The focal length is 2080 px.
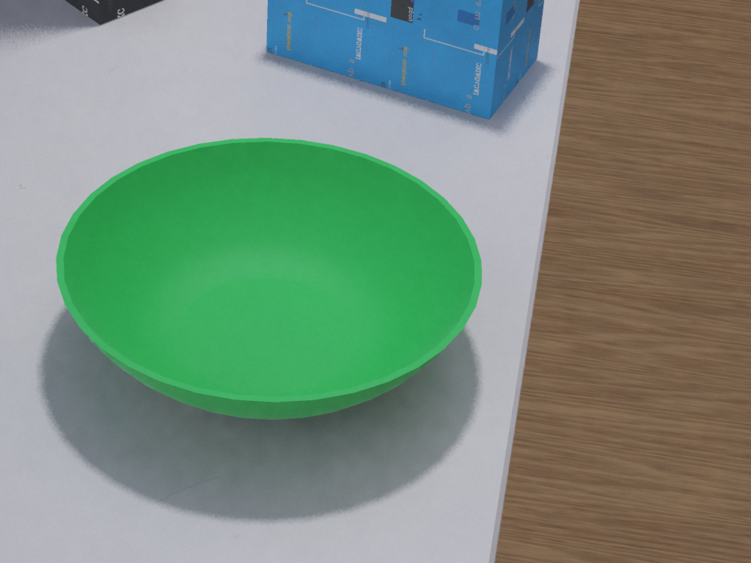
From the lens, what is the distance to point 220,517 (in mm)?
794

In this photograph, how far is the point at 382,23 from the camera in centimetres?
100.9

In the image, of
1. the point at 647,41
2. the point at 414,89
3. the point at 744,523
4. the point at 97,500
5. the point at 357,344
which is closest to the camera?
the point at 97,500

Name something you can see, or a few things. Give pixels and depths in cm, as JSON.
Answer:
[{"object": "bowl", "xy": [268, 276], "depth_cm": 90.4}]

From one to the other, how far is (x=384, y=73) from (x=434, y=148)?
56 mm

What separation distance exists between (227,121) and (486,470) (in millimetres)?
261

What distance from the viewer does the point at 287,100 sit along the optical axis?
101.8 cm

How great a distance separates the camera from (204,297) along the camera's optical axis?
890mm

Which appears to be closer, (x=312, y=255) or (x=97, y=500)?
(x=97, y=500)

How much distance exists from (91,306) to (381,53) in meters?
0.243

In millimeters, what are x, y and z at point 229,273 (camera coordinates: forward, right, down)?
(903, -63, -3)

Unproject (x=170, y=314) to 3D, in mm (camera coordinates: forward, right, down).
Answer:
(879, -87, 14)

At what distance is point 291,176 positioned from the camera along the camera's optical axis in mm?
916

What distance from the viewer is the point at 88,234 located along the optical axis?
0.867 m

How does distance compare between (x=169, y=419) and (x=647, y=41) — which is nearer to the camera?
(x=169, y=419)

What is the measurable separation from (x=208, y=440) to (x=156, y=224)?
116mm

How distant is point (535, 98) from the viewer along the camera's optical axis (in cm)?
103.2

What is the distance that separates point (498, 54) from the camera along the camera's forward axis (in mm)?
993
